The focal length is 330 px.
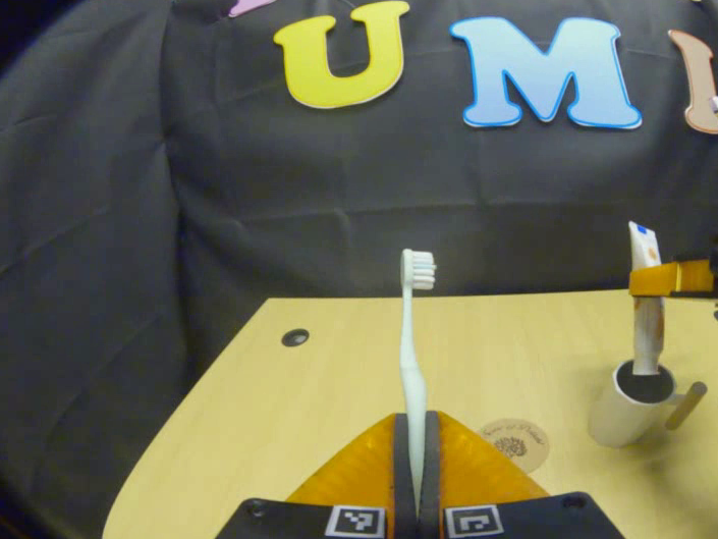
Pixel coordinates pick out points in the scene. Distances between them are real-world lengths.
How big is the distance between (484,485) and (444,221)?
2.390 feet

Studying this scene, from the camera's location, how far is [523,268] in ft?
2.35

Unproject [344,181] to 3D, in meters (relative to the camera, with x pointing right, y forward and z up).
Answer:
(-0.042, 0.800, 0.254)

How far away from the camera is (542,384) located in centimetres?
39.1

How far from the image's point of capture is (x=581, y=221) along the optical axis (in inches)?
24.39

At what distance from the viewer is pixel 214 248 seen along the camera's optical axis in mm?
963

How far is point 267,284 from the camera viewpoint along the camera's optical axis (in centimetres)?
97.7

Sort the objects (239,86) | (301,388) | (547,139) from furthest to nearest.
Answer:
(239,86), (547,139), (301,388)

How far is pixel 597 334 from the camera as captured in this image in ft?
1.52

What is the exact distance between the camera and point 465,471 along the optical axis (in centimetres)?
8.3

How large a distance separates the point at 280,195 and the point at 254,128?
0.23m

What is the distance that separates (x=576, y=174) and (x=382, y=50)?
60.0 centimetres

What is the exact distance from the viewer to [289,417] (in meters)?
0.45

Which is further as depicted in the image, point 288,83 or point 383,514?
point 288,83

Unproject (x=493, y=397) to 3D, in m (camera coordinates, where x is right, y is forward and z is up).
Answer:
(0.185, 0.395, -0.210)

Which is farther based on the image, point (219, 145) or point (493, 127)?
point (219, 145)

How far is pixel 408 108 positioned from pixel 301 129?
28.2 centimetres

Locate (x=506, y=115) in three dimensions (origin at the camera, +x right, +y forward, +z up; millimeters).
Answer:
(321, 605, 409)

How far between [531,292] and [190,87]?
4.043ft

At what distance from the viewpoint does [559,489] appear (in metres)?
0.22

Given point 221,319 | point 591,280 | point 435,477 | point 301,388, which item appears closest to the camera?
point 435,477

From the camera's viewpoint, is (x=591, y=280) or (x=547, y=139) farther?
(x=591, y=280)

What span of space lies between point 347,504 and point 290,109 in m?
0.90
